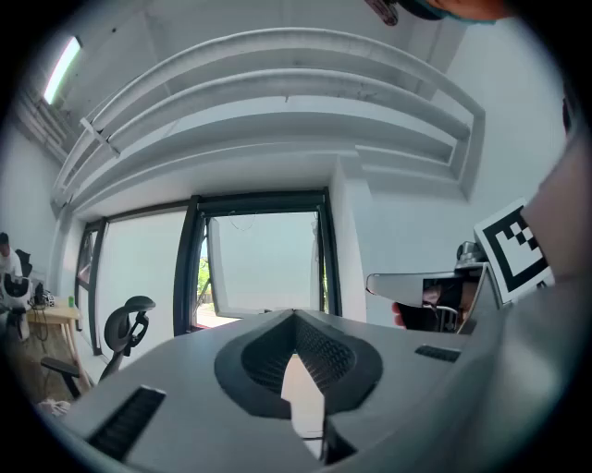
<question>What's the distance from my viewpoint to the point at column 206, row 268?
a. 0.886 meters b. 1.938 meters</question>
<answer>a. 0.886 meters</answer>
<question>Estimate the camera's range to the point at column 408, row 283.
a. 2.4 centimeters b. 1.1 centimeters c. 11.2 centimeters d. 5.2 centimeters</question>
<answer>c. 11.2 centimeters</answer>
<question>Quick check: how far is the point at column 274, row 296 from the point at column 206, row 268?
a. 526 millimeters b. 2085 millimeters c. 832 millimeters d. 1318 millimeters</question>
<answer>a. 526 millimeters</answer>
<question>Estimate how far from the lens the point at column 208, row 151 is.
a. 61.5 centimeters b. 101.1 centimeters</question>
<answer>a. 61.5 centimeters</answer>
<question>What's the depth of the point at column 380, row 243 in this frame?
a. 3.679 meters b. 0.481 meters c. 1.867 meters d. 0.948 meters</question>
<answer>b. 0.481 meters</answer>
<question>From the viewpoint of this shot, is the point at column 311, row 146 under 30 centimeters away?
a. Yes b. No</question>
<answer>b. No</answer>
